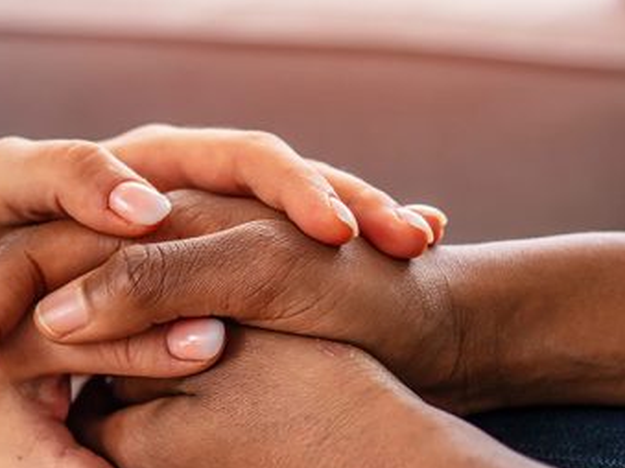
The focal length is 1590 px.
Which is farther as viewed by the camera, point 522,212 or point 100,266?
point 522,212

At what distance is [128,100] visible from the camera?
1.19 metres

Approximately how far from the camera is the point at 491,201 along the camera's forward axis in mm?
1190

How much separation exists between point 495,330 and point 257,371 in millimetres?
124

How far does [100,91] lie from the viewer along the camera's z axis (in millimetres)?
1194

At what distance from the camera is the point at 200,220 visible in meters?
0.78

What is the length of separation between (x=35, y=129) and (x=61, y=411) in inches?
17.4

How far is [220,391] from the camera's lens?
2.42 ft

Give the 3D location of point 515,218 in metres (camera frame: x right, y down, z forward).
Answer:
(0.15, -0.01, 1.19)

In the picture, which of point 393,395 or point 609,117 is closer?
point 393,395

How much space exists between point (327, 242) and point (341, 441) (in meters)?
0.10

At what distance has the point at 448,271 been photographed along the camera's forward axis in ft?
2.58

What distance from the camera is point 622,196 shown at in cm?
118

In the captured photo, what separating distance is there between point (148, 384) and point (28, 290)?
0.08 meters

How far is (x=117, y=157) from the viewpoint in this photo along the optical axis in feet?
2.63

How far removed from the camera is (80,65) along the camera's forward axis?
119 cm

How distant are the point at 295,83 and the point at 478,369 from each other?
44cm

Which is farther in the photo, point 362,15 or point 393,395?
point 362,15

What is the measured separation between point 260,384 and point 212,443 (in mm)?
35

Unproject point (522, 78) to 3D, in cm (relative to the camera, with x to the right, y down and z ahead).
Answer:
(15, -11, 116)

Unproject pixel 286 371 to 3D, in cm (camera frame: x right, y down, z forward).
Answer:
(-1, 6, 73)
